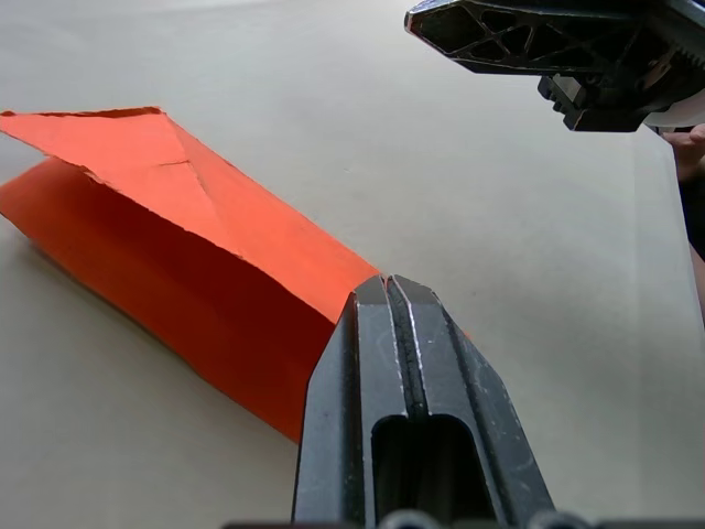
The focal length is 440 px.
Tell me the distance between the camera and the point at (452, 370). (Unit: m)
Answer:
0.065 m
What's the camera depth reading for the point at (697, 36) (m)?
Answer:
0.120 m
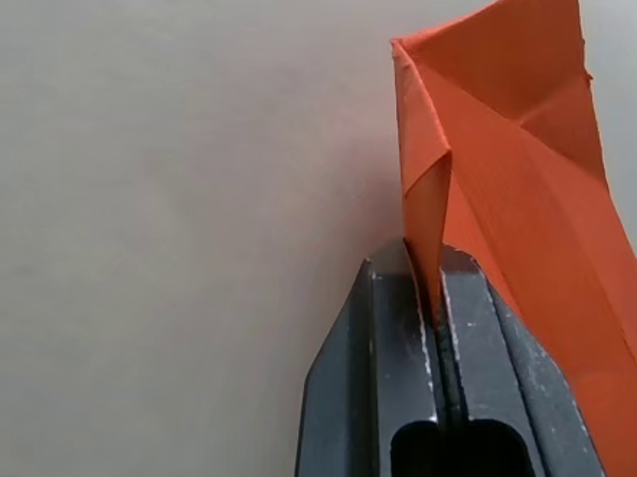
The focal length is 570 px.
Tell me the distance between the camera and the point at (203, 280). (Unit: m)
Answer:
0.101 m
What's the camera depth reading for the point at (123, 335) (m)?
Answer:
0.090 m
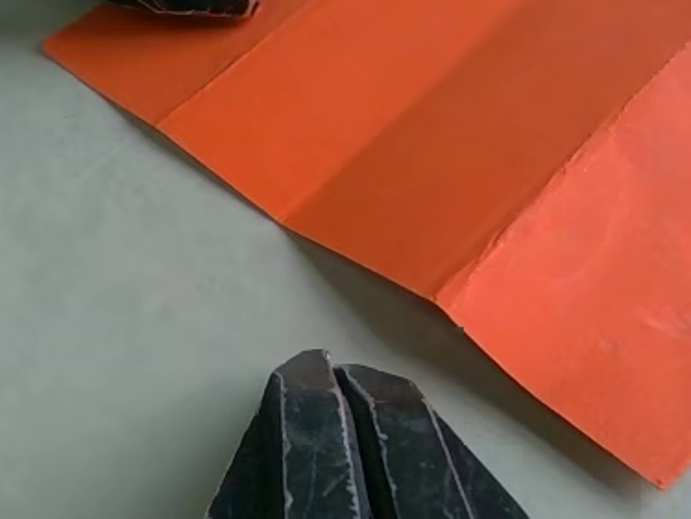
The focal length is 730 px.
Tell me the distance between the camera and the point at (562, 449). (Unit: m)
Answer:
0.100 m
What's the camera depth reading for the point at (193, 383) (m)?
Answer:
0.116 m
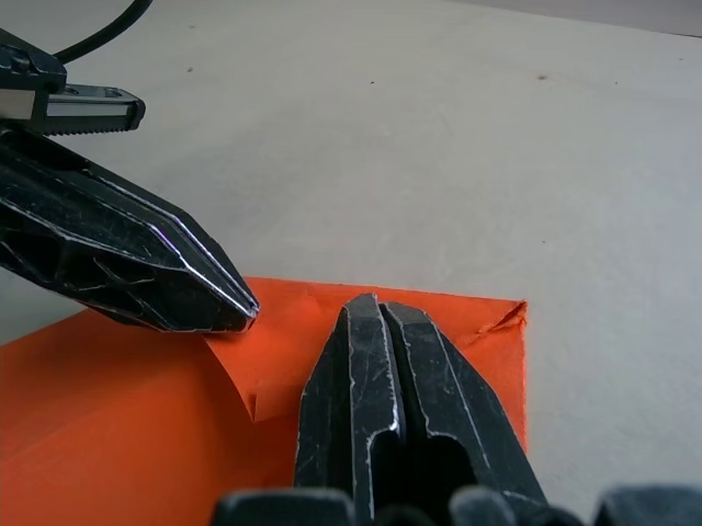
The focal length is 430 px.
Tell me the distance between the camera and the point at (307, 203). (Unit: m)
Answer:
0.161 m
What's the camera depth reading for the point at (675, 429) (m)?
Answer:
0.095 m
